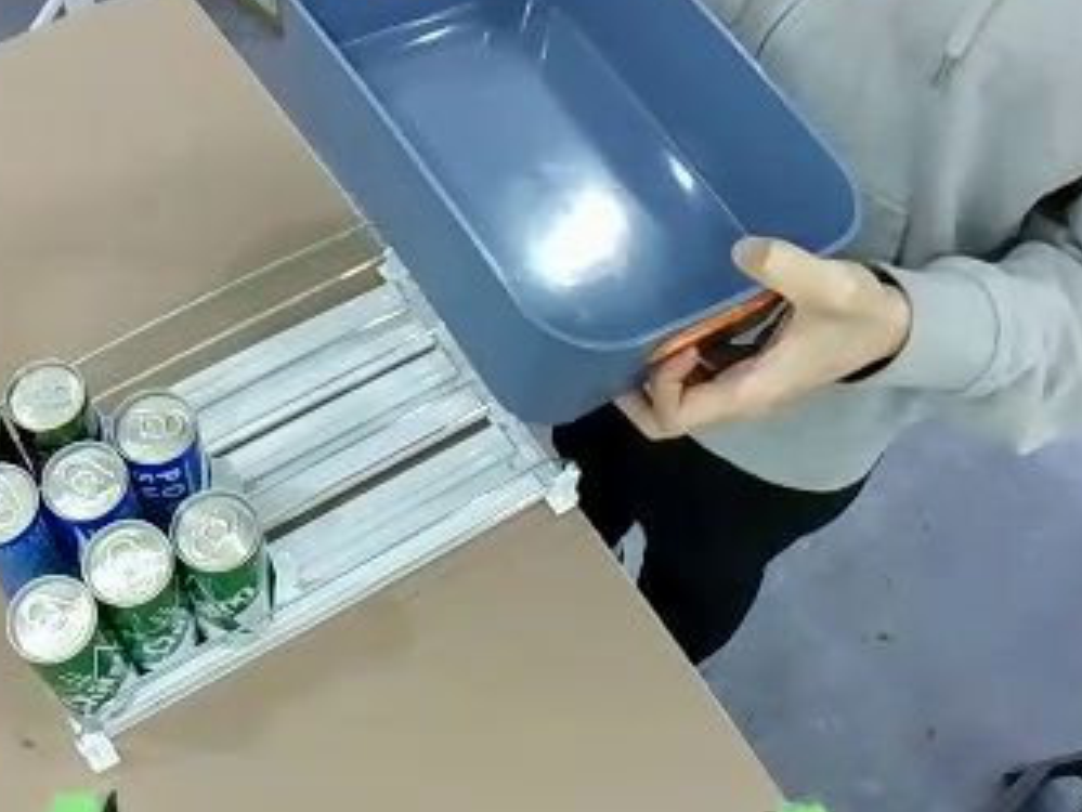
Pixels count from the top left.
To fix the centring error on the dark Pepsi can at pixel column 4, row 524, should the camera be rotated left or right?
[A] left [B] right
[A]
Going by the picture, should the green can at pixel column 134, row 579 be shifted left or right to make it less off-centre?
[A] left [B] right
[B]
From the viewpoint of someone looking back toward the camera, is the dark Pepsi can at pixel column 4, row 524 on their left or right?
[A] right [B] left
[A]
